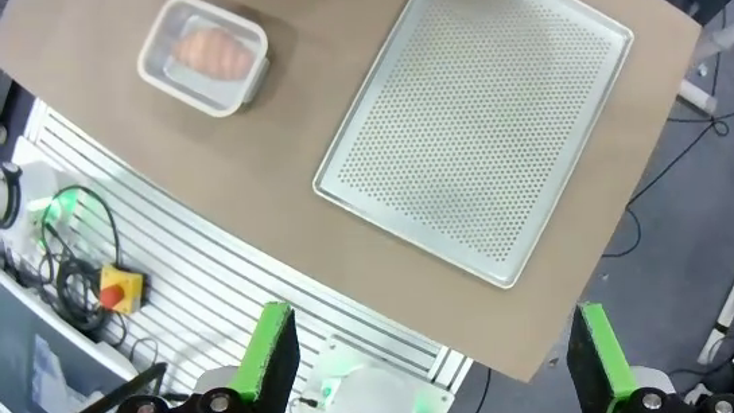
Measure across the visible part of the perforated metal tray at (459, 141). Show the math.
True size ~ 30.6 cm
Edges: (376, 60), (574, 164)
Size in pixels = sqrt((574 - 376)**2 + (164 - 60)**2) = 224 px
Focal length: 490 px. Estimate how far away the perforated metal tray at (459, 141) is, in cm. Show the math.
Distance from the camera = focal length * true size / size in pixels = 490 * 30.6 / 224 = 66.9 cm
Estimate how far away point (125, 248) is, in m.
0.803
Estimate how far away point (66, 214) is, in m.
0.792
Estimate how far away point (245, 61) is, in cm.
64.4
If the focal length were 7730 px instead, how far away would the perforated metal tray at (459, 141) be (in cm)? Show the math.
Distance from the camera = focal length * true size / size in pixels = 7730 * 30.6 / 224 = 1056.0 cm
